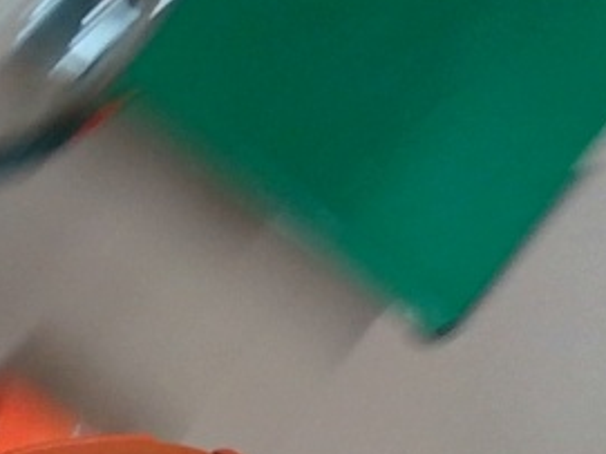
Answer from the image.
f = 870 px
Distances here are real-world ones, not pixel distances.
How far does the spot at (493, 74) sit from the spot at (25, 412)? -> 19.6 cm
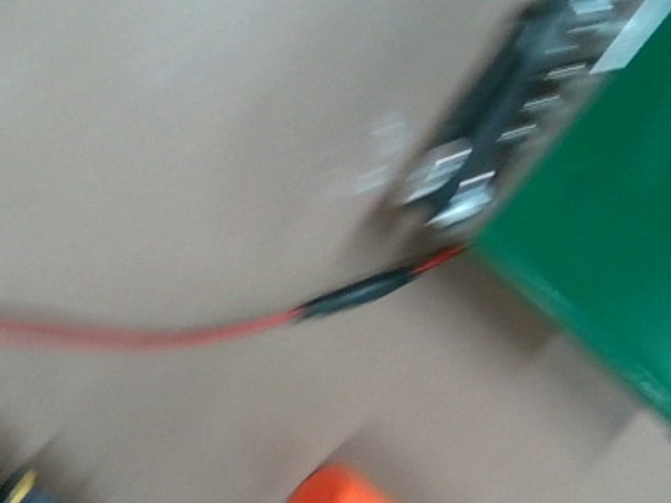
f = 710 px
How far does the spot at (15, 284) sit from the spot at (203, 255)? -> 8.2 cm
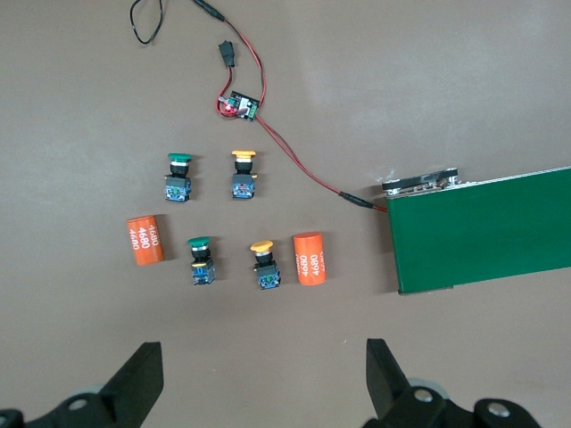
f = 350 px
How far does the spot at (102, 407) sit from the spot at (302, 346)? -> 56.5 cm
